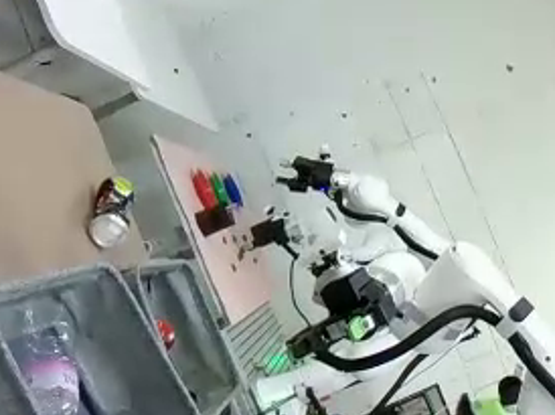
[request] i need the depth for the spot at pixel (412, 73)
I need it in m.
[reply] 3.720 m or so.
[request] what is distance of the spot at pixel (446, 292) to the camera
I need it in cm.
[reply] Looks like 102.0 cm.
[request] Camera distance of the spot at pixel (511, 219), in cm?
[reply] Roughly 362.8 cm.
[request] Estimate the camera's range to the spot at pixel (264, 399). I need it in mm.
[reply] The camera is 2277 mm from the spot at pixel (264, 399).
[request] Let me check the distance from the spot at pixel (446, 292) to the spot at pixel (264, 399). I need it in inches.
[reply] 54.2 in
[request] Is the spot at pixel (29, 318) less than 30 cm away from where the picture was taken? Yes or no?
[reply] no
